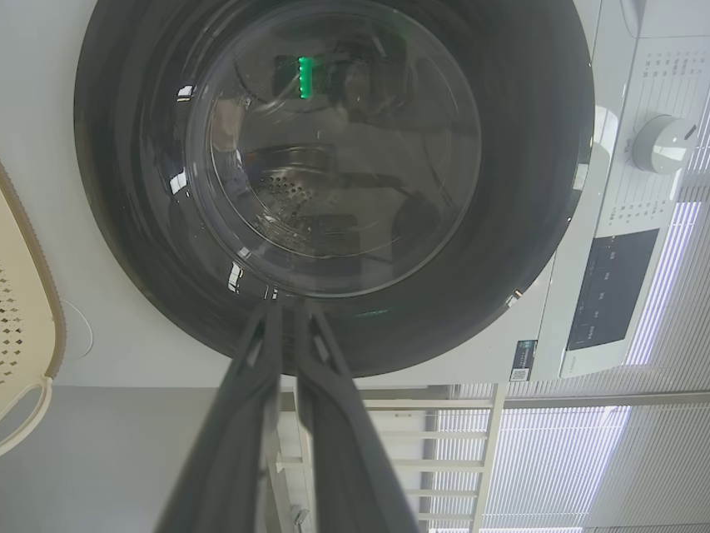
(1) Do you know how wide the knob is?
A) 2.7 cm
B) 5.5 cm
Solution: B) 5.5 cm
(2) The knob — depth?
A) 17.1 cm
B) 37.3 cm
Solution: B) 37.3 cm
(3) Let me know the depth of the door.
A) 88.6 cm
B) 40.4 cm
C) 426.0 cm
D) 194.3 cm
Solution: B) 40.4 cm
